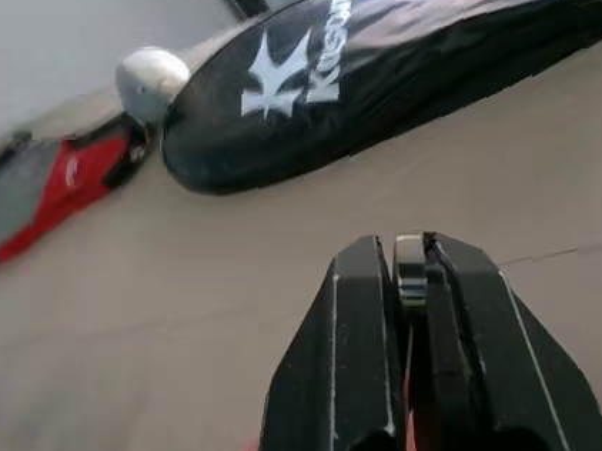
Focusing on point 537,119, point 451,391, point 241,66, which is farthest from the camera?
point 241,66

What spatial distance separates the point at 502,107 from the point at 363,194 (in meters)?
0.103

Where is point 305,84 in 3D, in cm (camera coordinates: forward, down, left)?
(39.5, -9.9, -0.4)

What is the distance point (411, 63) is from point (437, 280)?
0.948 ft

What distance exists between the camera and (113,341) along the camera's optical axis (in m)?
0.401

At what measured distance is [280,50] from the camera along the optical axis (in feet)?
1.477

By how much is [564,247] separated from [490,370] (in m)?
0.231

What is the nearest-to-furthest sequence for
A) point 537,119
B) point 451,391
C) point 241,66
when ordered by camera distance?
point 451,391 → point 537,119 → point 241,66

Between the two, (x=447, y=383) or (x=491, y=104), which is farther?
(x=491, y=104)

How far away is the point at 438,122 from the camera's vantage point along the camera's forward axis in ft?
1.200

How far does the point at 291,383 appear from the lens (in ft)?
0.214

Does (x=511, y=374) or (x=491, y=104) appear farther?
(x=491, y=104)

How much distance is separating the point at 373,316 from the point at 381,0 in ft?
1.259

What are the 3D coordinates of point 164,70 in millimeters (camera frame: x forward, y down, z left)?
(537, -147, 128)

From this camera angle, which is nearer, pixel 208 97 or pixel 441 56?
pixel 441 56

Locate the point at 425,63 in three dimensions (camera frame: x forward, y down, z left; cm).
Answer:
(33.6, -9.9, -7.6)

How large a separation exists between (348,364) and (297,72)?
0.375m

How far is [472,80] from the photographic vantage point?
0.337 m

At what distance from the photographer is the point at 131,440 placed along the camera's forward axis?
33.3 centimetres

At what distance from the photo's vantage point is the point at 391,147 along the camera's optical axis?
0.377 m

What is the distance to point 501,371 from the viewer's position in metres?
0.060

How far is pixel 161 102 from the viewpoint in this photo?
538mm
